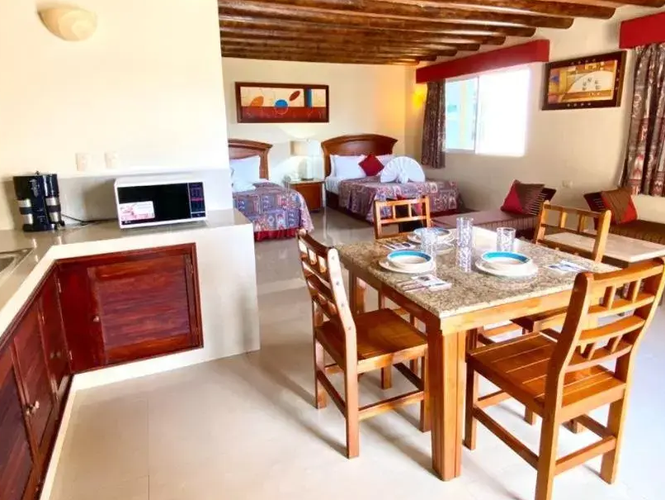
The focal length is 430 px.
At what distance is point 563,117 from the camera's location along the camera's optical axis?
4.71 metres

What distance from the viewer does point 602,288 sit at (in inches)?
53.3

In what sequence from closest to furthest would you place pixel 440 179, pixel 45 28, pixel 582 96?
pixel 45 28, pixel 582 96, pixel 440 179

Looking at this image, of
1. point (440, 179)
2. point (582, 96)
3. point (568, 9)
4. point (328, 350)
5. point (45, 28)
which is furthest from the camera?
point (440, 179)

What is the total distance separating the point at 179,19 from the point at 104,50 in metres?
0.47

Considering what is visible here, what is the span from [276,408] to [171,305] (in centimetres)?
83

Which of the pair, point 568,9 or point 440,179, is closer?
point 568,9

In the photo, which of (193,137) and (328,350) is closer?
(328,350)

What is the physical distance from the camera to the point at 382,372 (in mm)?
2365

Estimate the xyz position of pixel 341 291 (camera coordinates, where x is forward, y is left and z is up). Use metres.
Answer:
(1.69, -0.04, -0.15)

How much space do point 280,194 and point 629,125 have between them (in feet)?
12.2

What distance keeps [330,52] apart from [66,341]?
480 cm

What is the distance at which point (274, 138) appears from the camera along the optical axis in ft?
21.6

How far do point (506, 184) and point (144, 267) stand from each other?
4776mm

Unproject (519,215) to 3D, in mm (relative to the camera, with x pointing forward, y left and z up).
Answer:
(4707, -2033, 401)

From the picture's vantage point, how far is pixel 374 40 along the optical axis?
4868mm

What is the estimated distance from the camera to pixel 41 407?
1795 millimetres

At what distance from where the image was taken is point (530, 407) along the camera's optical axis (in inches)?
61.4

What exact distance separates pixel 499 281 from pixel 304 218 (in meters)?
3.77

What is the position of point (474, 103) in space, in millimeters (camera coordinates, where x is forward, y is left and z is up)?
(6047, -2031, 2113)

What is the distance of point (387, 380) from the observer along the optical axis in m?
2.34

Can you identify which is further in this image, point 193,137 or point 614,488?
point 193,137

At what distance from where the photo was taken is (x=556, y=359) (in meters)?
1.45
